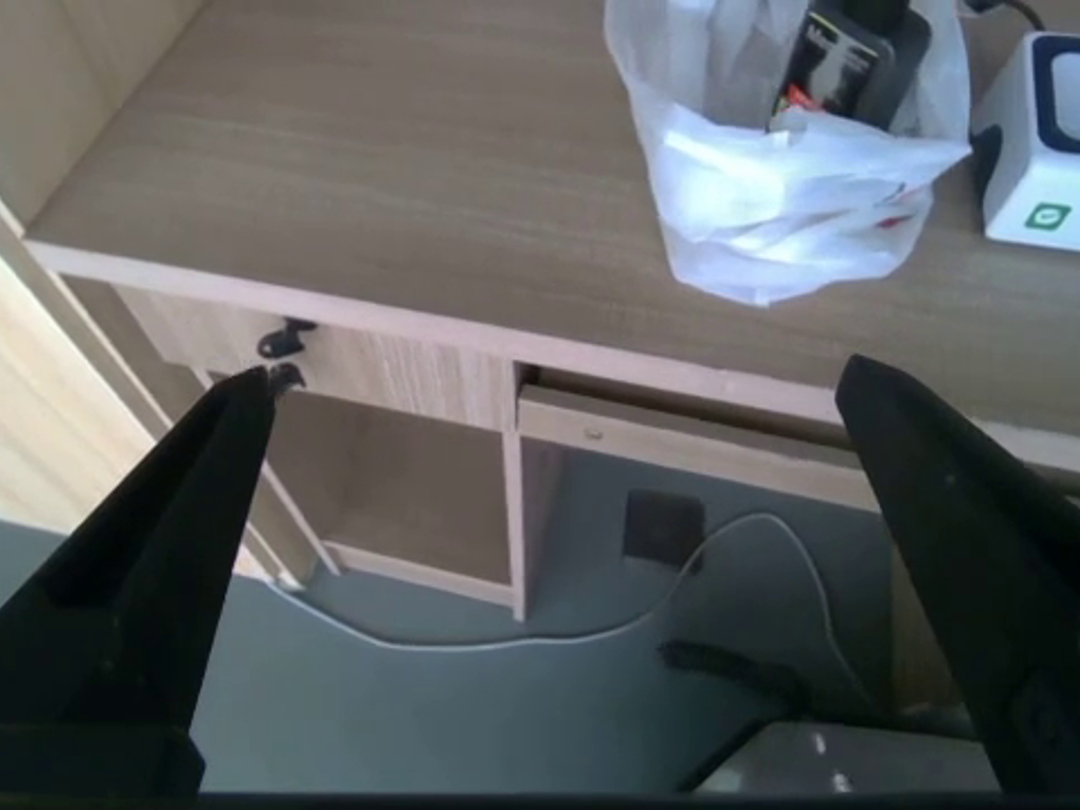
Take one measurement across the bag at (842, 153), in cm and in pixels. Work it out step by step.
Real size ≈ 16.6 cm
Edge pixels: (644, 153), (966, 153)
Size in the image = 966 − 644 = 322 px
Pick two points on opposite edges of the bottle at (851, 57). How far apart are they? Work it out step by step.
Real size ≈ 6.7 cm
Edge pixels: (795, 48), (917, 68)
Size in the image = √((917 − 795)² + (68 − 48)²) = 124 px
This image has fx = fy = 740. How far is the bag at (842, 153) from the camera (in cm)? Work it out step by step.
Distance from the camera = focal length × real size ÷ size in the image = 740 × 16.6 ÷ 322 = 38.1 cm
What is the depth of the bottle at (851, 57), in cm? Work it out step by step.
Distance from the camera = focal length × real size ÷ size in the image = 740 × 6.7 ÷ 124 = 40.0 cm
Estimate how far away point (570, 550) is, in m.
1.113
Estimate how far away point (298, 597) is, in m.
1.114
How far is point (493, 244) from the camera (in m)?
0.458
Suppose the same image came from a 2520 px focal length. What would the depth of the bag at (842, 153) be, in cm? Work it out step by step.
Distance from the camera = focal length × real size ÷ size in the image = 2520 × 16.6 ÷ 322 = 129.9 cm
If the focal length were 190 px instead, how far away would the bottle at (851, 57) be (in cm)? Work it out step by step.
Distance from the camera = focal length × real size ÷ size in the image = 190 × 6.7 ÷ 124 = 10.3 cm
